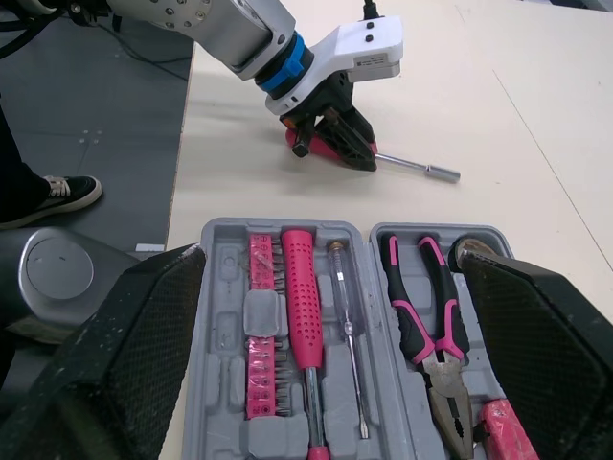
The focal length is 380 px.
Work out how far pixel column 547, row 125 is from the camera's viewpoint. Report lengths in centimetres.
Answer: Depth: 45.5 cm.
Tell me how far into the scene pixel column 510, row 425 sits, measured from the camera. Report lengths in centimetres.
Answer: I'd say 22.6 cm.
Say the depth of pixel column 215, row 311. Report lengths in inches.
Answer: It's roughly 10.0 in from the lens.
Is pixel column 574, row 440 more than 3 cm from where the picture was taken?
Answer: yep
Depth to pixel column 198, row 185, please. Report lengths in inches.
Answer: I'd estimate 12.7 in.
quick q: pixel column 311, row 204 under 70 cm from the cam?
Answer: yep
